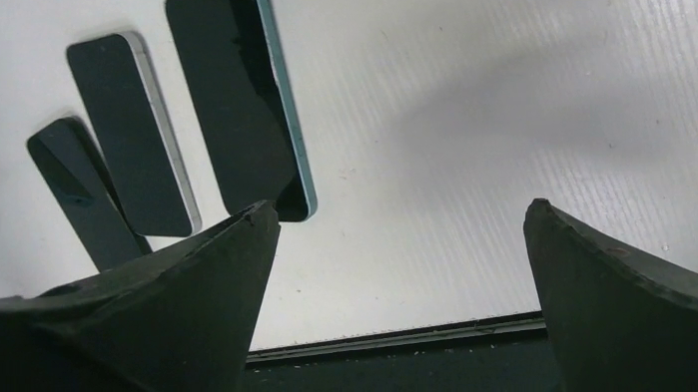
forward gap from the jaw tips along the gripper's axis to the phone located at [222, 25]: 0.138 m
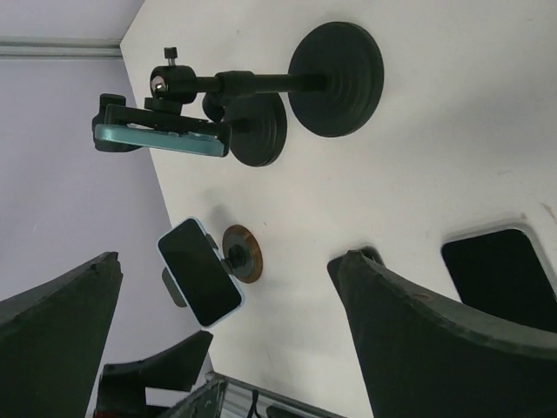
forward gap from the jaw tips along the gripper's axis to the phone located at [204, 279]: 0.180 m
